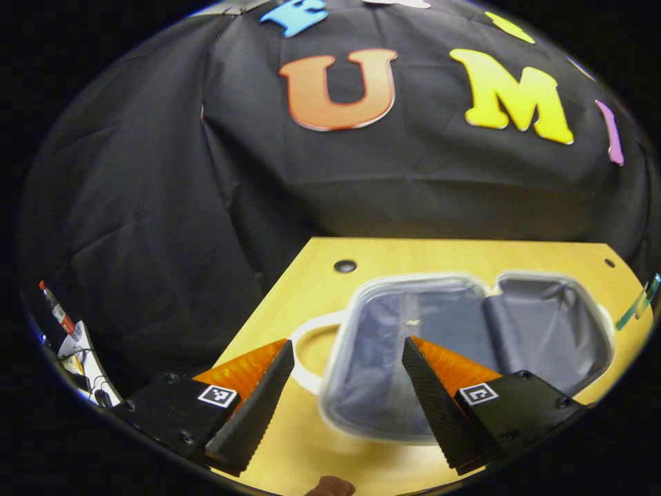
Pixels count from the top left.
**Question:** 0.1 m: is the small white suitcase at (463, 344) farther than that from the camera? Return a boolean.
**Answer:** True

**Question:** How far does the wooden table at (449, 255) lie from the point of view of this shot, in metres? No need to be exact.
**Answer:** I'd say 0.46 m.

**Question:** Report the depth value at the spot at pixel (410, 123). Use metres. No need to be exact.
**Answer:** I'd say 0.39 m.

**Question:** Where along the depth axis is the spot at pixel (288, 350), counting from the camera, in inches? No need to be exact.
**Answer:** Around 5 in.

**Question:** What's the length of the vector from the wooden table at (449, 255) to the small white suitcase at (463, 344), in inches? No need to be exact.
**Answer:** Around 12 in.

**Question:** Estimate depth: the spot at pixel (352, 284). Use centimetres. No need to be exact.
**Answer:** Approximately 41 cm.

